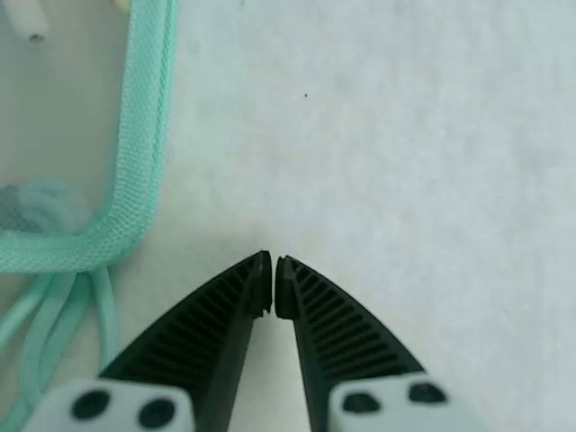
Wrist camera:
point <339, 49> z-depth:
155 millimetres
depth of the pouch @ <145, 135>:
141 millimetres
point <341, 123> vs point <153, 409> closest:
point <153, 409>
depth at point <211, 127>:
154 millimetres
distance camera to point <388, 58>:
154 millimetres
point <45, 65> z distance from camera:
161 millimetres
point <101, 51> depth value:
161 millimetres
